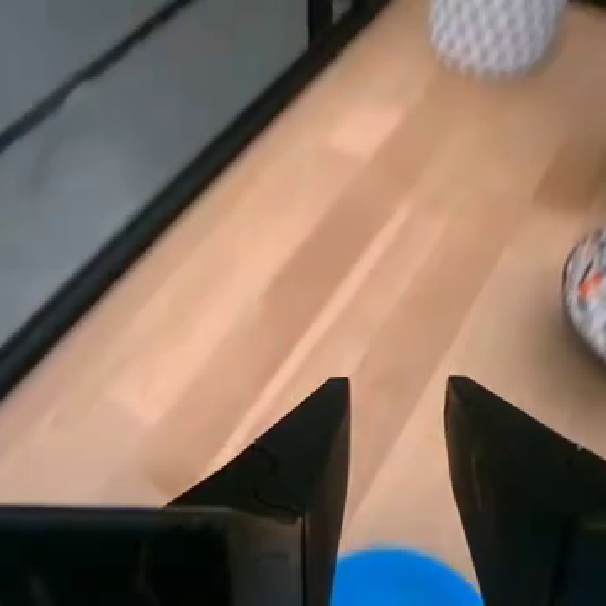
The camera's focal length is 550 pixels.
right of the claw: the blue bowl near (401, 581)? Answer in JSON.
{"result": true}
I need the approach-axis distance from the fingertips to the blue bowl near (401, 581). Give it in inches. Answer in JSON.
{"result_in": 5.2}
